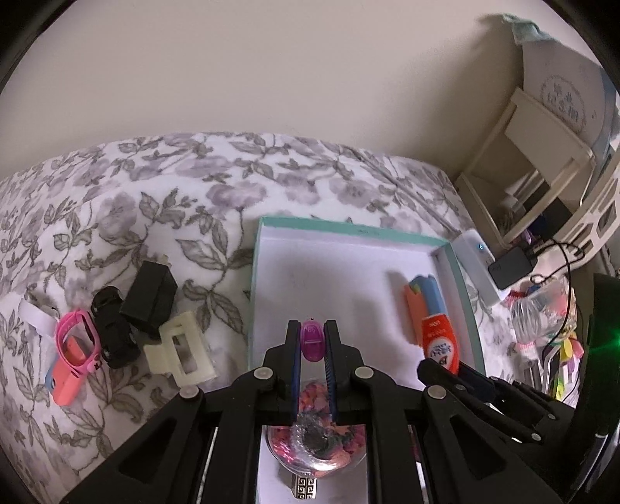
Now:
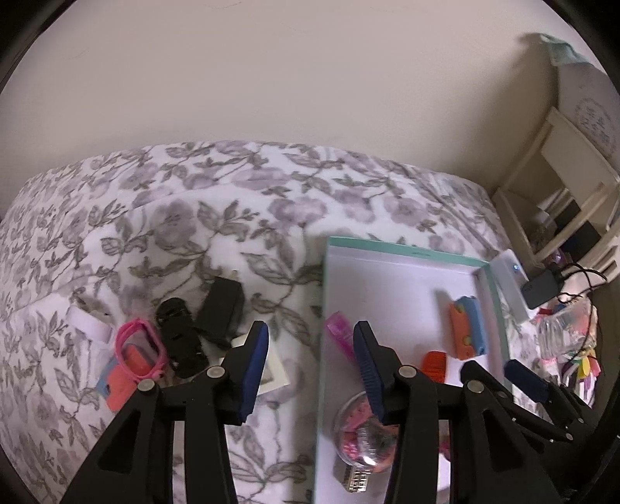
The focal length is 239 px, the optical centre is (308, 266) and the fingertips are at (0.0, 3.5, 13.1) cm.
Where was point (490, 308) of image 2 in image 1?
[453, 291]
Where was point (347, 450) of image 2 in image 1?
[279, 450]
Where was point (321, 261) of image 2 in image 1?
[254, 243]
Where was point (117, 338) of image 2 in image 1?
[57, 331]
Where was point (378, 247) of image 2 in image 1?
[318, 226]
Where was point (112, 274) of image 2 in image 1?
[61, 269]
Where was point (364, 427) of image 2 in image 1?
[299, 426]
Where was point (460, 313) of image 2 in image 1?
[415, 294]
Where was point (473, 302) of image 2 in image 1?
[430, 282]
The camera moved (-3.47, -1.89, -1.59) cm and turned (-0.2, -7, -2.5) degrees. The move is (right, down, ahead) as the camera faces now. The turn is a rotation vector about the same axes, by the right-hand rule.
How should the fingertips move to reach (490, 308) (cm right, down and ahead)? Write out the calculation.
Match in image 1: (453, 291)
Lens distortion: too large to triangulate
Depth ≈ 23.9 cm
Right of the camera ≈ 23.5 cm
Down from the camera ≈ 5.5 cm
From the fingertips = (right, down, depth) − fingertips = (23.5, 5.5, 23.9) − (0.0, 3.5, 13.1) = (23.5, 2.0, 10.8) cm
Would the fingertips close on that exact spot? no
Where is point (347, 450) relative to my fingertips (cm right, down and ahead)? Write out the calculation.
Match in image 1: (279, 450)
Lens distortion: too large to triangulate
Depth ≈ 12.8 cm
Right of the camera ≈ 2.7 cm
Down from the camera ≈ 12.8 cm
From the fingertips = (right, down, depth) − fingertips = (2.7, 12.8, 12.8) − (0.0, 3.5, 13.1) = (2.7, 9.3, -0.3) cm
Would the fingertips close on that exact spot? no
